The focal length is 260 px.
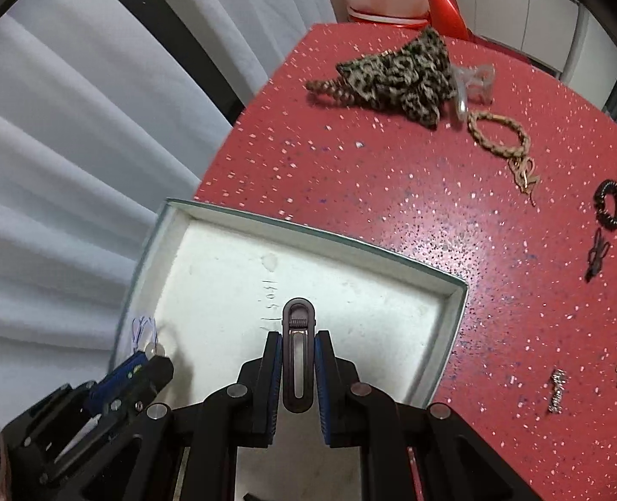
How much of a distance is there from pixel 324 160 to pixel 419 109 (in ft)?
0.29

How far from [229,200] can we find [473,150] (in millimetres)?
199

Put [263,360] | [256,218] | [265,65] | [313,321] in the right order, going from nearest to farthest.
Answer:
1. [263,360]
2. [313,321]
3. [256,218]
4. [265,65]

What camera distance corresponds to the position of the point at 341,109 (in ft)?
0.68

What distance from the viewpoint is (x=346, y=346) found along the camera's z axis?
0.14m

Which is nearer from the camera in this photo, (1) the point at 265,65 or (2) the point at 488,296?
(2) the point at 488,296

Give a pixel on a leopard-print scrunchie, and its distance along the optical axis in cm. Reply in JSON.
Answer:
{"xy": [402, 77], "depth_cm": 16.4}

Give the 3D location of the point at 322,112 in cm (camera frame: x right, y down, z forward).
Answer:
(1.4, -12.2, 21.0)

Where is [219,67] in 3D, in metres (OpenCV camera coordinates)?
(-0.170, -0.375, 0.414)

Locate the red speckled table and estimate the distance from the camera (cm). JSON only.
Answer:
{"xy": [389, 175], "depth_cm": 17.5}

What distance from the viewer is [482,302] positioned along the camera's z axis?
133 mm

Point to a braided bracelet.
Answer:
(500,137)

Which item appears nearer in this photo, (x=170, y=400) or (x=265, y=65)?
(x=170, y=400)

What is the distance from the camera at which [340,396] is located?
0.07 metres

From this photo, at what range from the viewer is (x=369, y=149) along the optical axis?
0.19 m

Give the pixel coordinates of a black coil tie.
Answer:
(611, 205)

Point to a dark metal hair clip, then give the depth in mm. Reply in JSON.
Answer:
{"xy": [299, 359], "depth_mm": 122}

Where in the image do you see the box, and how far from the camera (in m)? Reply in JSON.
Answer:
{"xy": [303, 235], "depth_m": 0.147}

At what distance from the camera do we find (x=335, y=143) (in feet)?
0.64

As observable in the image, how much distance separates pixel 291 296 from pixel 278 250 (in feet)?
0.11

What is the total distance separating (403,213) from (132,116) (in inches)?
14.04

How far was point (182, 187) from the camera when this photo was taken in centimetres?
37.6

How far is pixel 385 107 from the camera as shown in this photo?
0.637ft
